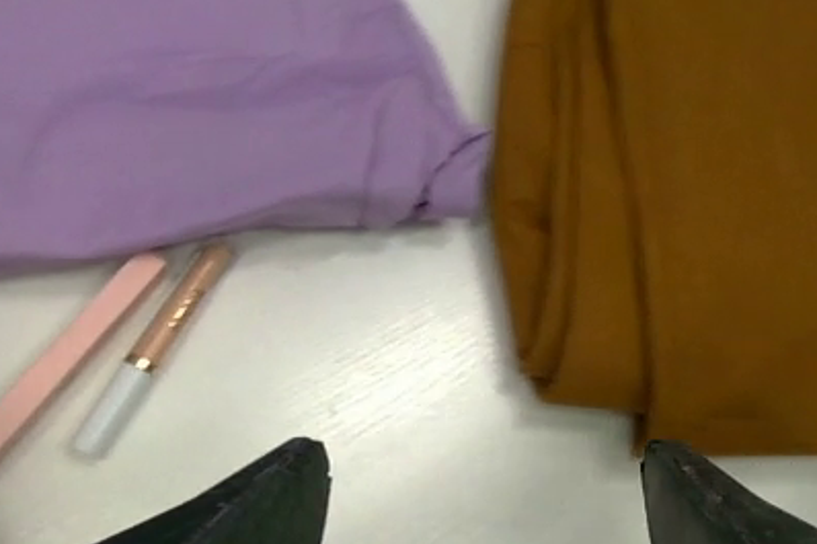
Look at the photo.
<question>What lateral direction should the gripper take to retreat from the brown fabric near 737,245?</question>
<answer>left</answer>
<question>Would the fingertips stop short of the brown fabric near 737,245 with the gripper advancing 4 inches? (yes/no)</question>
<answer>Yes</answer>
